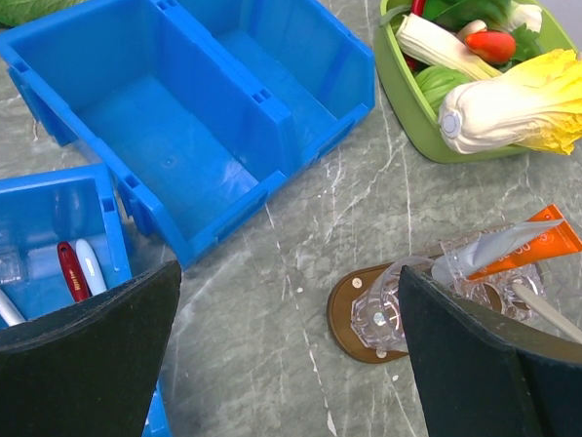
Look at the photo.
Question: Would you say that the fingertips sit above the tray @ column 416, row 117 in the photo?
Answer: No.

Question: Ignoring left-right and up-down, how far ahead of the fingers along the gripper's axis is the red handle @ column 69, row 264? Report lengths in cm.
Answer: That'd be 11cm.

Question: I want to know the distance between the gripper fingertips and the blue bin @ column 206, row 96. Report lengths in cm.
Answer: Estimated at 32cm.

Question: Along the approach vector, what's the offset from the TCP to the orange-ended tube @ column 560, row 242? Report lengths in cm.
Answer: Approx. 12cm.

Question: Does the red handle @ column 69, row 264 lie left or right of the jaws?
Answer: Left, judging by the image.

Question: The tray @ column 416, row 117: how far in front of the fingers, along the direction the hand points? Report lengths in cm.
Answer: Something like 35cm.

